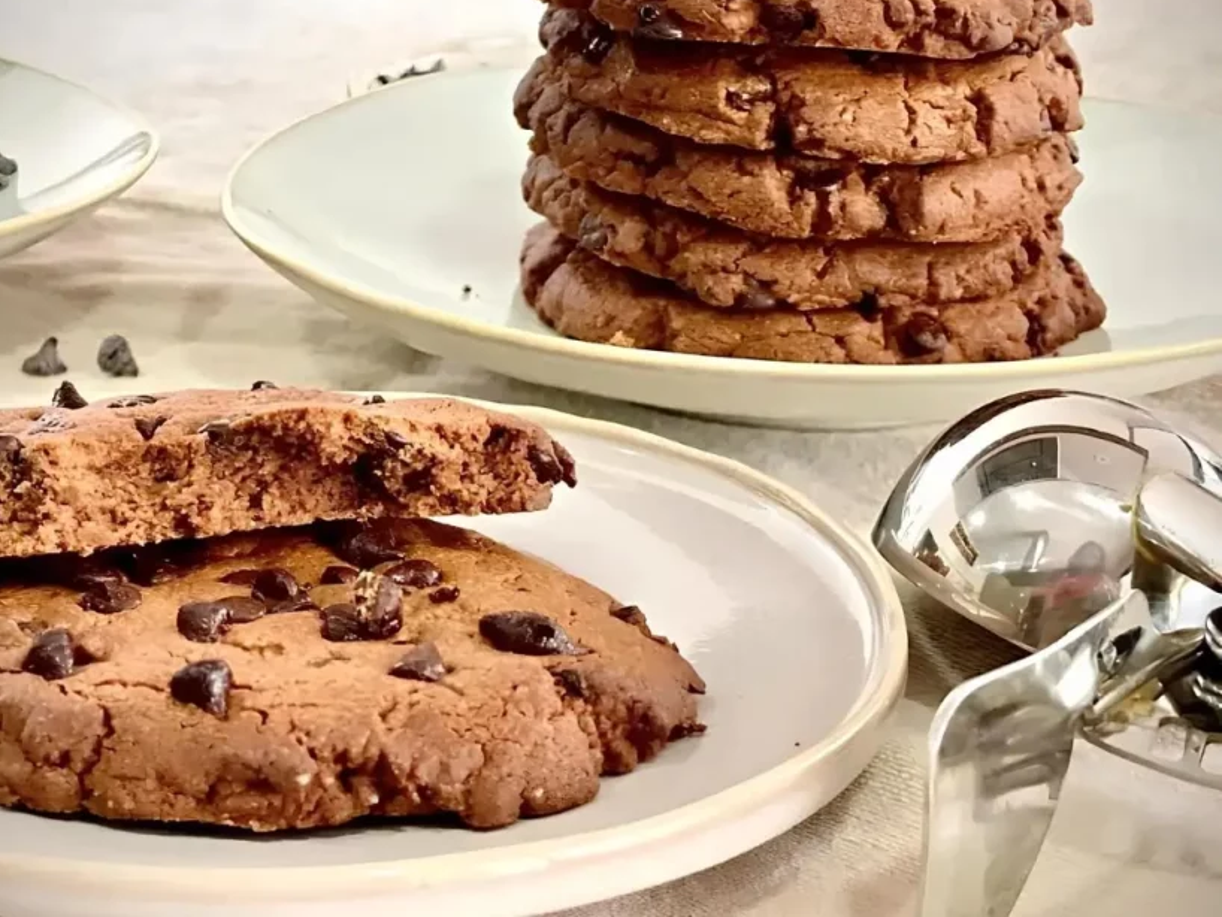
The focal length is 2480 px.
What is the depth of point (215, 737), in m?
0.265
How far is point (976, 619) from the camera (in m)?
0.324
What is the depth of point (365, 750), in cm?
26.6
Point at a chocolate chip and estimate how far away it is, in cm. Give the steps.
Location: (526, 633)
Opposite edges: (480, 623), (580, 648)
Size in pixels = sqrt((580 - 480)**2 + (648 - 623)**2) = 103 px
Actual size ~ 1.2 cm
Distance from the camera = focal length * actual size / size in pixels = 2480 * 1.2 / 103 = 28.9 cm
